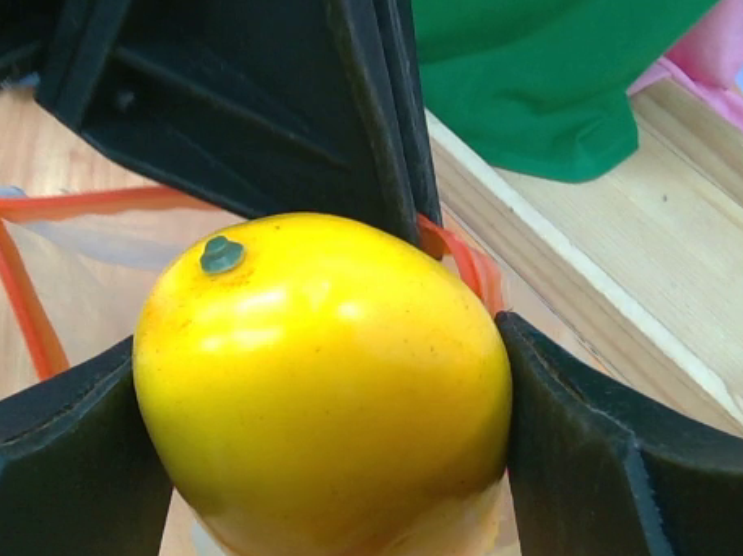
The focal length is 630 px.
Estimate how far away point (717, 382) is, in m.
0.374
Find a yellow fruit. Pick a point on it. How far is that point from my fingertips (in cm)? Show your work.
Where the fingertips would meet: pixel (344, 326), depth ~ 14.9 cm
Yellow fruit: pixel (324, 373), depth ~ 8.9 cm
Forward = object depth - fingertip depth = 8.9 - 14.9 = -6.0 cm
Right of the fingertips ~ 0.0 cm
Down from the fingertips ~ -0.1 cm
Distance = sqrt(forward**2 + right**2 + down**2) = sqrt((-6.0)**2 + 0.0**2 + (-0.1)**2) = 6.0 cm
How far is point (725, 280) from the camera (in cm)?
48.5
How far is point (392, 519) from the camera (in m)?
0.097
